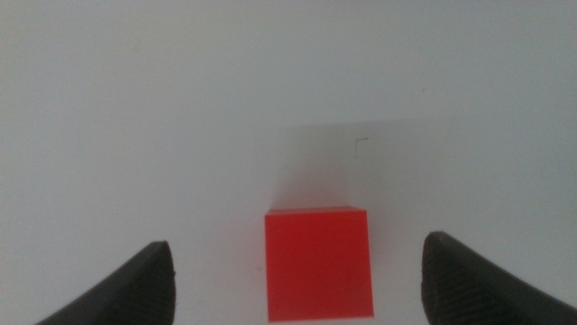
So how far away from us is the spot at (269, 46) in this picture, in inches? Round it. About 10 in
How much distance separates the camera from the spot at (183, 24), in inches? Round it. About 10 in
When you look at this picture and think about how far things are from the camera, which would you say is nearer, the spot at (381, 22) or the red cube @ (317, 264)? The red cube @ (317, 264)
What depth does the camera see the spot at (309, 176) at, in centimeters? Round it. About 25 cm
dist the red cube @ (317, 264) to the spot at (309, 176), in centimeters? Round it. About 7 cm
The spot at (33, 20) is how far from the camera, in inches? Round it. About 10 in
